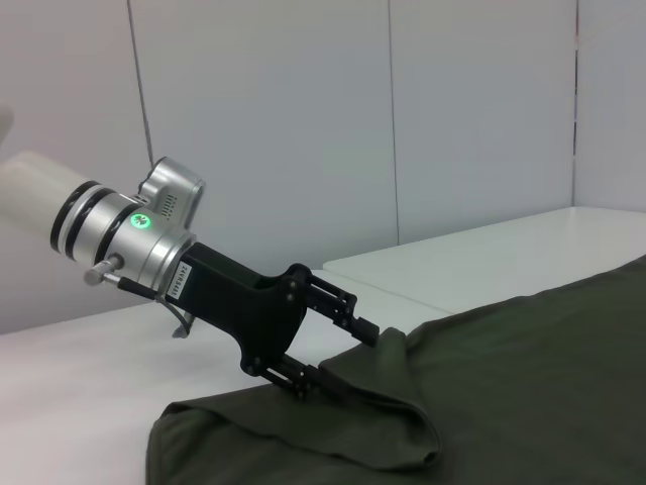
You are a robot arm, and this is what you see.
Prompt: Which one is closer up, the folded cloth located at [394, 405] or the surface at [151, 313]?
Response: folded cloth located at [394, 405]

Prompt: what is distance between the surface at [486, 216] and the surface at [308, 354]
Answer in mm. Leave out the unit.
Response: 643

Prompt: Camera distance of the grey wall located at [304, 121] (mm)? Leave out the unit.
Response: 909

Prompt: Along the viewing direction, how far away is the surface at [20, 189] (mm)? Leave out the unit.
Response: 427

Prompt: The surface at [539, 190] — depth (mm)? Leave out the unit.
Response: 1170

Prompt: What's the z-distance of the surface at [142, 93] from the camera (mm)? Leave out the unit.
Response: 790

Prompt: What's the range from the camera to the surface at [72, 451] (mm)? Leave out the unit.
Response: 434

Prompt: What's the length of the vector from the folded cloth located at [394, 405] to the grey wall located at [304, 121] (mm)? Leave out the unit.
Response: 563

